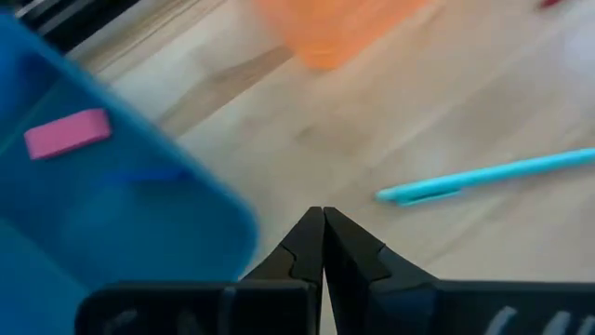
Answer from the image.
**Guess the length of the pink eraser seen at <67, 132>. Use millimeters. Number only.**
50

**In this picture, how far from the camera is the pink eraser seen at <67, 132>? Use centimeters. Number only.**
18.5

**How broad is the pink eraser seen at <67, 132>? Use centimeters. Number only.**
2.0

